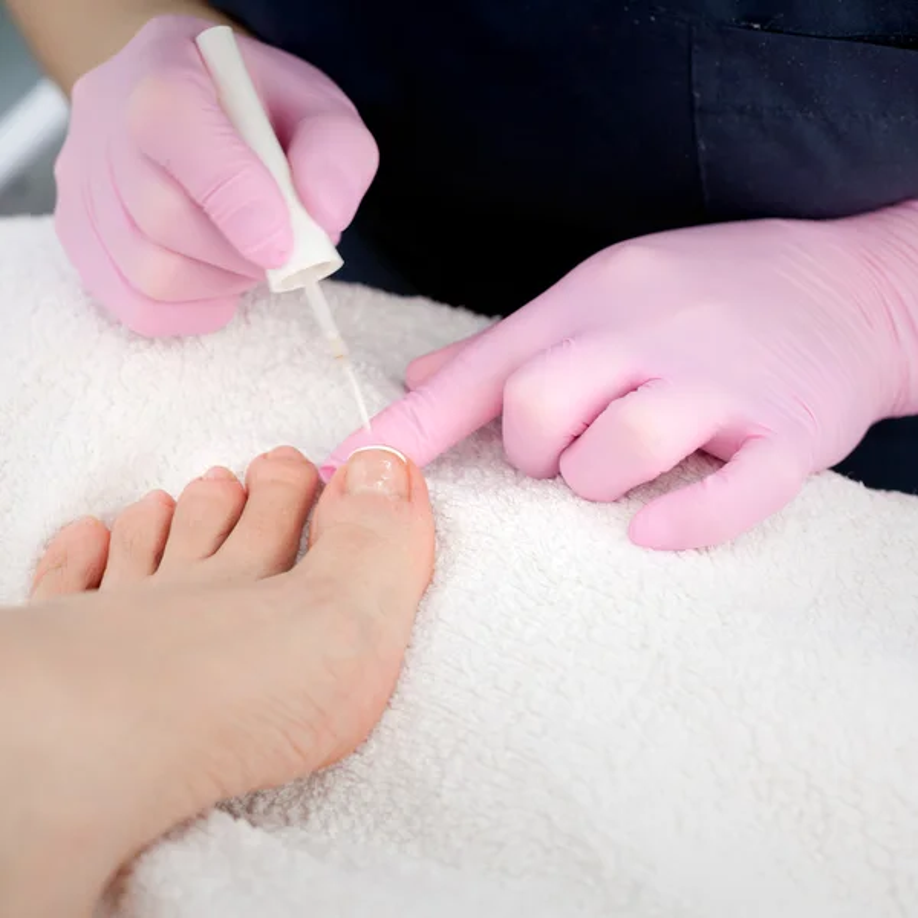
Q1. What's the camera's distance to the white bottle cap? [cm] Answer in a sentence.
A1. The white bottle cap sits about 32.9 centimetres away.

Q2. What is the true length of the white bottle cap, not its size in pixels? [cm] Answer in a sentence.
A2. It measures roughly 6.0 centimetres.

Q3. Could you work out the distance between the pink latex glove located at column 195, row 179 and the white bottle cap located at column 271, row 155? [cm] Answer in a sentence.
A3. They're about 1.8 centimetres apart.

